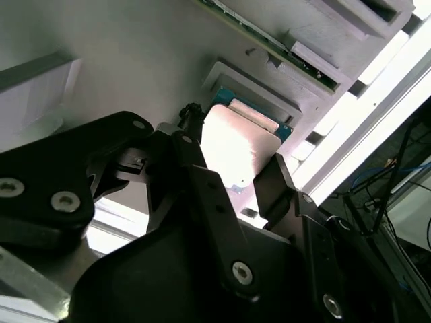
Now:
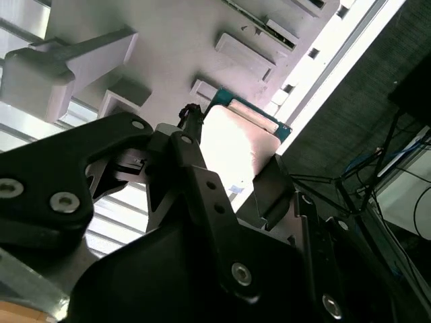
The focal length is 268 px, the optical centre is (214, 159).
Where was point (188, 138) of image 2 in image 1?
on the gripper
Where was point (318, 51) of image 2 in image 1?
[366, 86]
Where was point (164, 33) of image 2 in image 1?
[122, 59]
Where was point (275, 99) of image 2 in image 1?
[294, 154]
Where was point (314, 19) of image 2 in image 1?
[368, 38]
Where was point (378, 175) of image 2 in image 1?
[391, 192]
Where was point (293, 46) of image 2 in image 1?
[334, 85]
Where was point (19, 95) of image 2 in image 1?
out of view
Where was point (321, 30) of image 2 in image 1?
[376, 55]
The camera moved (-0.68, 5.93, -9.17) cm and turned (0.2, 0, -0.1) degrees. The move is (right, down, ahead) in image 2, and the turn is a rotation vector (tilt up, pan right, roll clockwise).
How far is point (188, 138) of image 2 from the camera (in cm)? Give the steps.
In image 1: it moves with the camera, so can't triangulate
Estimated depth ≈ 11.4 cm
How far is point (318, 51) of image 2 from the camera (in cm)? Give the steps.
In image 1: (366, 86)
Lens distortion: small
With the camera's turn undone = (366, 86) rotated by (-0.2, 0, 0.1) degrees = (366, 87)
Shift in x = 366 − 318 = 48 px
Pixels from centre = 366 − 214 = 152 px
Depth = (focal length × move right − pixels from centre × move ahead) ÷ shift = (268 × (-0.68) − 152 × (-9.17)) ÷ 48 = (-182.24 − (-1393.84)) ÷ 48 = 1211.6 ÷ 48 = 25.2 cm
